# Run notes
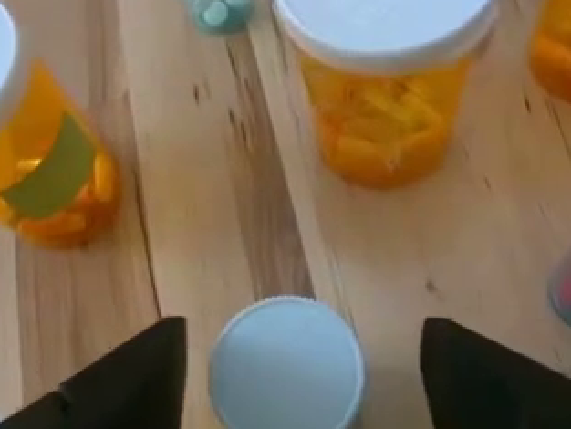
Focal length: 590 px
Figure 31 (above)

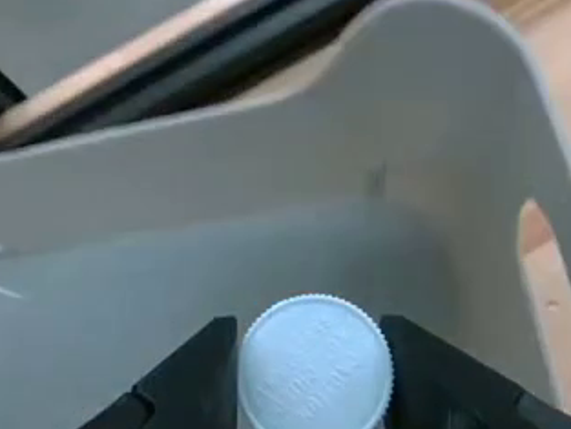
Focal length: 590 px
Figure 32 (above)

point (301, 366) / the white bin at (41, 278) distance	12 cm
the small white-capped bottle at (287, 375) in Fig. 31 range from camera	9 cm
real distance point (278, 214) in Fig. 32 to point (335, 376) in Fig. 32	9 cm
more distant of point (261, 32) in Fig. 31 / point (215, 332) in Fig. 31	point (261, 32) in Fig. 31
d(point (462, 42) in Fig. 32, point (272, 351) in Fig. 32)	7 cm
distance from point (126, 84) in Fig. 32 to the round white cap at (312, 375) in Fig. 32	14 cm
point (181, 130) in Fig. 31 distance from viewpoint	19 cm
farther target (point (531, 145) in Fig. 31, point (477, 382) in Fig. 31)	point (531, 145) in Fig. 31
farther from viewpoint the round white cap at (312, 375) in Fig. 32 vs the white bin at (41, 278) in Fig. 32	the white bin
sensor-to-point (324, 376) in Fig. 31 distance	9 cm
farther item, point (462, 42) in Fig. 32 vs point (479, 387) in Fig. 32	point (462, 42) in Fig. 32
